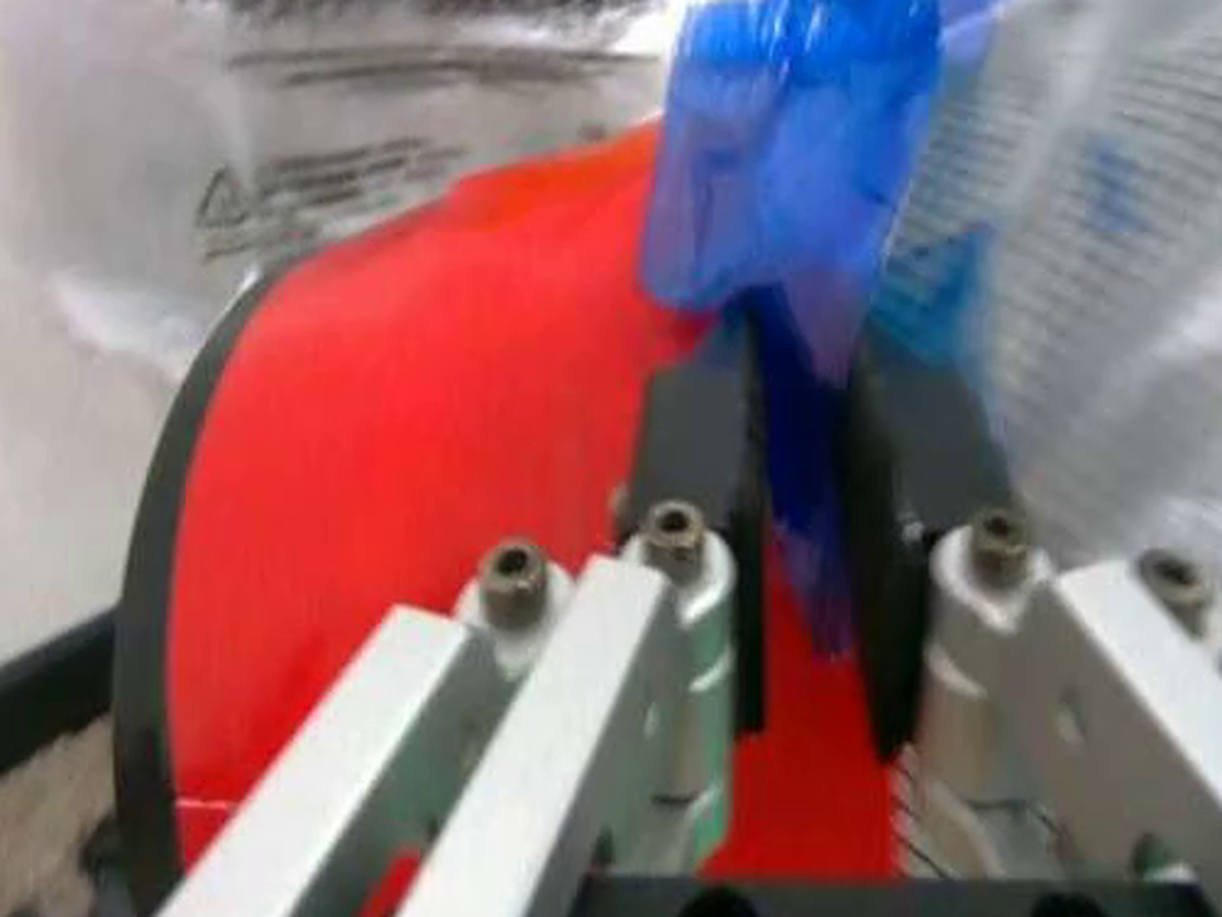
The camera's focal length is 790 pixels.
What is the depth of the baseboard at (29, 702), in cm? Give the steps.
True size ≈ 4.1 cm
Edge pixels: (8, 664), (50, 739)
Apparent size = √((50 - 8)² + (739 - 664)²) = 86 px
Depth = focal length × true size / apparent size = 790 × 4.1 / 86 = 37.7 cm
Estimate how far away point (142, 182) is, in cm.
28.1
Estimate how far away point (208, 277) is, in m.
0.307
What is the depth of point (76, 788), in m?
0.401
